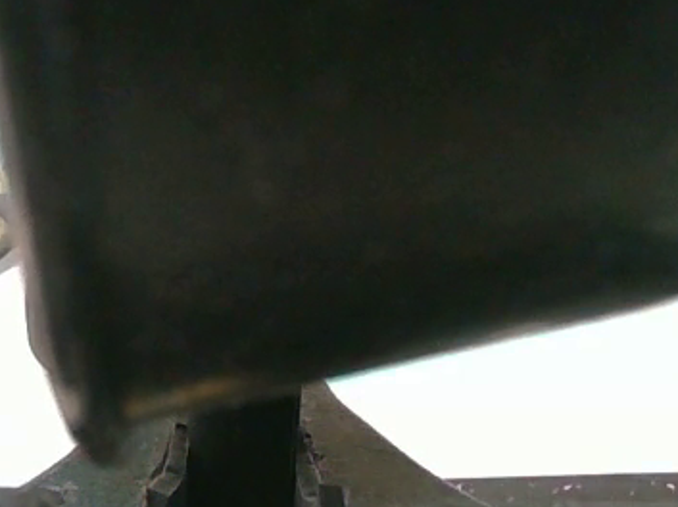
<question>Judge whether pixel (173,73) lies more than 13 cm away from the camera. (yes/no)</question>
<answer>No.</answer>
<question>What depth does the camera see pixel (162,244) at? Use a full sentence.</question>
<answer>The distance from the camera to pixel (162,244) is 6.1 cm.</answer>
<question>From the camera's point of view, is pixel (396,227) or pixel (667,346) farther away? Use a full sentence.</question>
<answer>Of pixel (667,346) and pixel (396,227), the more remote from the camera is pixel (667,346).</answer>
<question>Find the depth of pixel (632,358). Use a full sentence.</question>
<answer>From where the picture was taken, pixel (632,358) is about 35.3 cm away.</answer>
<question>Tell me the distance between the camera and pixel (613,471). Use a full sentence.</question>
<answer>The distance from the camera to pixel (613,471) comes out to 36.6 cm.</answer>
